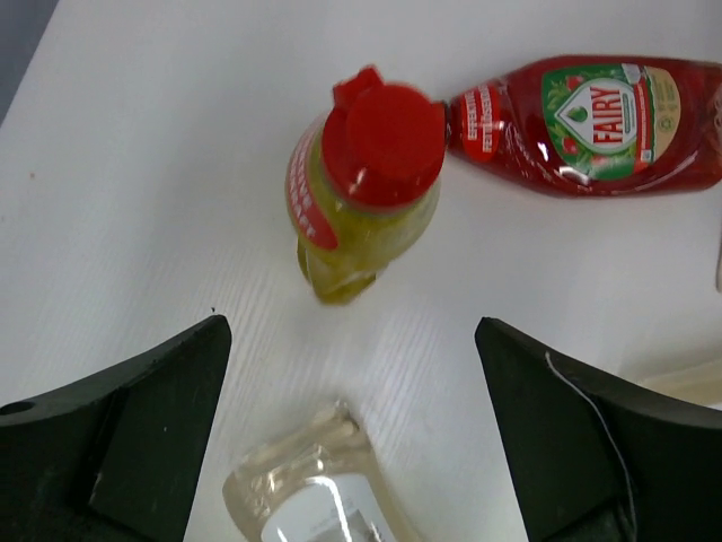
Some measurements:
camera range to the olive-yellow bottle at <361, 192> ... 10 centimeters
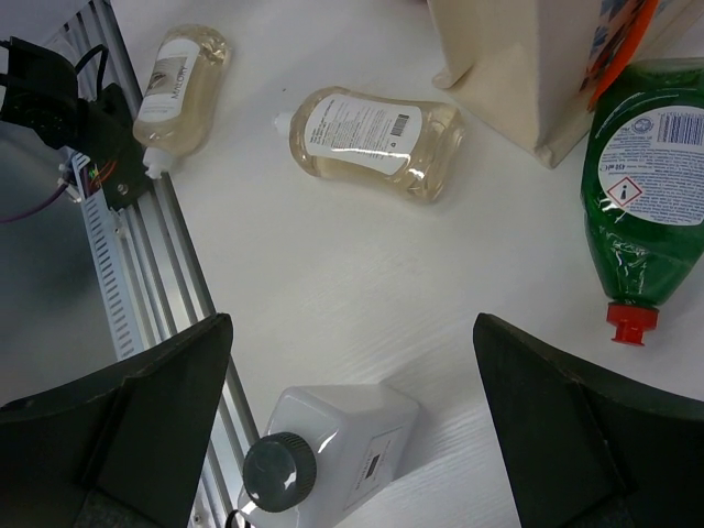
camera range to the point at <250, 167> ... 49 centimeters
